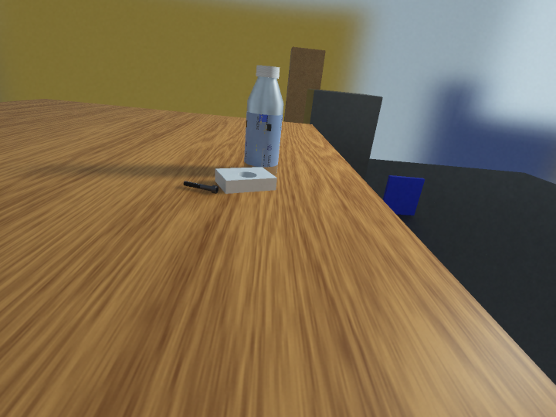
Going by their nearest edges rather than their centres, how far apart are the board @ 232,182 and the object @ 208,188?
About 0.7cm

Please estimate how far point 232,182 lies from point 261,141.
About 8.6cm

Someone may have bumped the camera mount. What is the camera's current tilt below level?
About 23 deg

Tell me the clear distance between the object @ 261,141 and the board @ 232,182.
About 0.5cm

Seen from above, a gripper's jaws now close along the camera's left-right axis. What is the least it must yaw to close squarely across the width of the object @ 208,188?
About 75 deg

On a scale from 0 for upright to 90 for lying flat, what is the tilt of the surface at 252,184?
About 0 deg

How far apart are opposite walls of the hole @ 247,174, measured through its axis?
About 2.4cm

